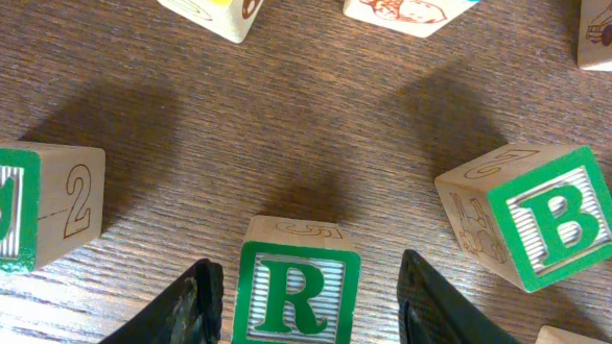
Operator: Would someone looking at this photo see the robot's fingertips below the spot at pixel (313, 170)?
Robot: Yes.
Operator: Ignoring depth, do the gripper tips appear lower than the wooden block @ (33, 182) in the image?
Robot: Yes.
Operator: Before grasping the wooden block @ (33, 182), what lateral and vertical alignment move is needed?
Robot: Left 6.2 cm / up 3.1 cm.
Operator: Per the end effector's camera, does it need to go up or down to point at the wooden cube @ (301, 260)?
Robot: Up.
